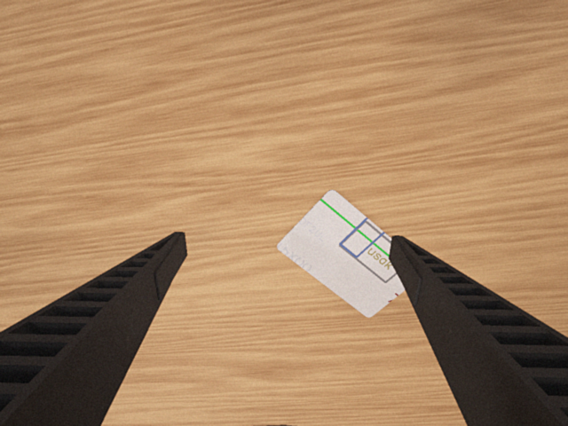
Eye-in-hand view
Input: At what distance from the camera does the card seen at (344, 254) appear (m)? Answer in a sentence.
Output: Looking through the camera, the card seen at (344, 254) is about 0.207 meters away.
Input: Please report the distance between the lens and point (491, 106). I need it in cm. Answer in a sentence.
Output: In this image, the depth of point (491, 106) is roughly 16.8 centimeters.
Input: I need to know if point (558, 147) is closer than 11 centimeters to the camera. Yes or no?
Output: no
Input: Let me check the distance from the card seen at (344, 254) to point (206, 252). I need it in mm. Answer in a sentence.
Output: In the real scene, the card seen at (344, 254) and point (206, 252) are separated by 92 millimeters, point to point.
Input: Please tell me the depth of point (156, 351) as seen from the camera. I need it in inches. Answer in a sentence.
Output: From where the picture was taken, point (156, 351) is about 10.0 inches away.
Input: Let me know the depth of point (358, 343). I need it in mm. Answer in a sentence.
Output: From where the picture was taken, point (358, 343) is about 236 millimeters away.
